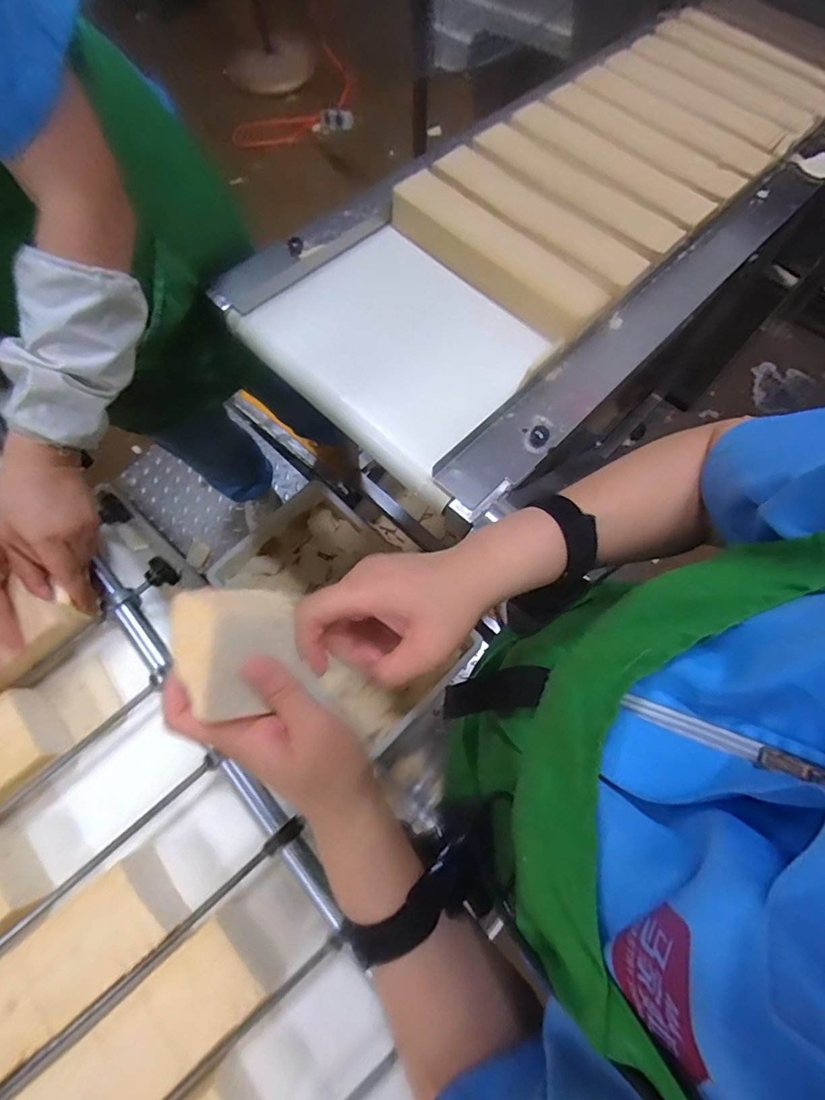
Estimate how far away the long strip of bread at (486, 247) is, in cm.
75.8
